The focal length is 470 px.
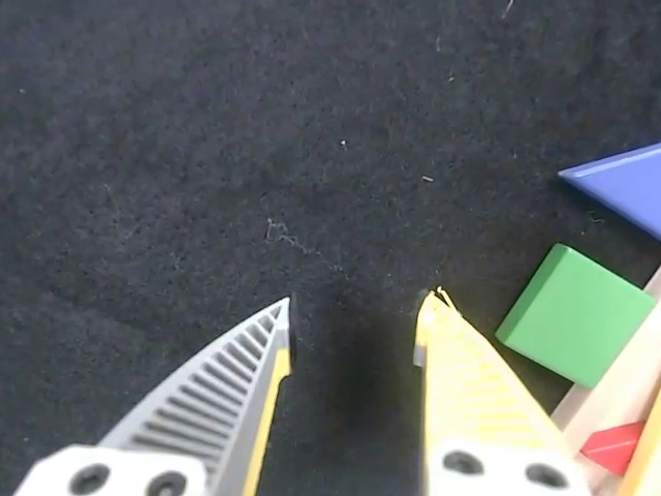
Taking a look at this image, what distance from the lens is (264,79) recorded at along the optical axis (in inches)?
5.29

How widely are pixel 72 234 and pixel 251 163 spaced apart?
5.9cm

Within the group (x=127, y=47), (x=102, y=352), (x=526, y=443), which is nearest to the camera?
(x=526, y=443)

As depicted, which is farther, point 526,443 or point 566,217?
point 566,217

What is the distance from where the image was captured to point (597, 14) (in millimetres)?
132

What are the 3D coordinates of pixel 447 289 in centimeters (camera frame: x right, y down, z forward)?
(4.1, 1.5, 15.0)

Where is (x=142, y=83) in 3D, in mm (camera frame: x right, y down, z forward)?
(-50, -45, 134)

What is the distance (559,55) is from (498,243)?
5.7 cm

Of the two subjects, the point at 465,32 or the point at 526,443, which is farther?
the point at 465,32

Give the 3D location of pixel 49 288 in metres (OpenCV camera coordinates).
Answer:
(-0.085, 0.015, 0.148)

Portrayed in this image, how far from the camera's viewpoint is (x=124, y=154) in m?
0.139

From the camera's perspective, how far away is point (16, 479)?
0.163 m

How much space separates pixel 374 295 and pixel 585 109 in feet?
0.273

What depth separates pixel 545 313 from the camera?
0.471ft

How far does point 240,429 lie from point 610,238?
127 millimetres

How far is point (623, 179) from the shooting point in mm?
139

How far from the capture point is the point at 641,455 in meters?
0.148

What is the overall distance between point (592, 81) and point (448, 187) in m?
0.050

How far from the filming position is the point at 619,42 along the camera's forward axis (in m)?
0.134

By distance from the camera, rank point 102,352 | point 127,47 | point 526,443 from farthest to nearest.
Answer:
point 102,352
point 127,47
point 526,443

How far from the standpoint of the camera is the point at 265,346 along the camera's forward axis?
0.109 meters

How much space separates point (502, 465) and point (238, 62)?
0.383 ft

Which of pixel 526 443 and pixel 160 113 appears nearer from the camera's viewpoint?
pixel 526 443
